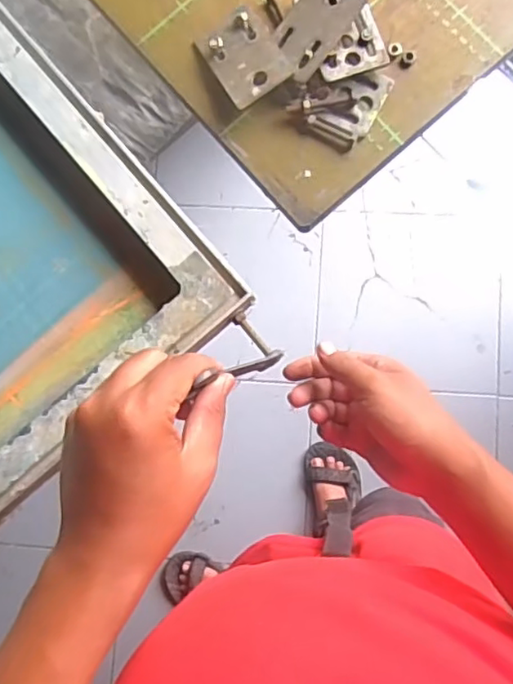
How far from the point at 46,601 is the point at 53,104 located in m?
0.34

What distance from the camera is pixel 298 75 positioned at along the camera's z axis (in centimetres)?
45.0

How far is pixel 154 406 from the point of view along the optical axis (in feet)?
0.96

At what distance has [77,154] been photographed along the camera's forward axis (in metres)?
0.45

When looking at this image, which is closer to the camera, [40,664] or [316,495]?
[40,664]

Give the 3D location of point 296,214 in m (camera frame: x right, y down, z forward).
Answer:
(0.030, -0.096, 0.462)

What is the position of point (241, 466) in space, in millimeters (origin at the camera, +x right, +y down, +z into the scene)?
(-33, 271, 1330)

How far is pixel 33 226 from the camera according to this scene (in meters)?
0.48

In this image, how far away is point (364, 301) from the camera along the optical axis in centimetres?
135.8

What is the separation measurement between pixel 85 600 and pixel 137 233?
25.4 centimetres

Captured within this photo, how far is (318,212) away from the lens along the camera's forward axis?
0.46 meters

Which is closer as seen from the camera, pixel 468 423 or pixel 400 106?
pixel 400 106

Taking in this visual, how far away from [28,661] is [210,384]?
156 mm

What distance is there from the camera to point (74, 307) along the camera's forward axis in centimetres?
46.7

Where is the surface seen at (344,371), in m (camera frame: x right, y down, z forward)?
(0.061, 0.021, 0.422)

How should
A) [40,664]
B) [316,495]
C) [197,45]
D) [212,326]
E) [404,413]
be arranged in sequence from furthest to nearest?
1. [316,495]
2. [197,45]
3. [212,326]
4. [404,413]
5. [40,664]

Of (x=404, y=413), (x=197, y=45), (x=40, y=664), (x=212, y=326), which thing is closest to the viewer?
(x=40, y=664)

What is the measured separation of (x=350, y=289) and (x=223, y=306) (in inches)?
38.03

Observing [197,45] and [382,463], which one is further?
[197,45]

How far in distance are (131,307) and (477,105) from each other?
1149mm

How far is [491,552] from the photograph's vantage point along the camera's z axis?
37.1 cm

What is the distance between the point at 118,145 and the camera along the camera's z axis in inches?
17.83

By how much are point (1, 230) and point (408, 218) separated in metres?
1.07
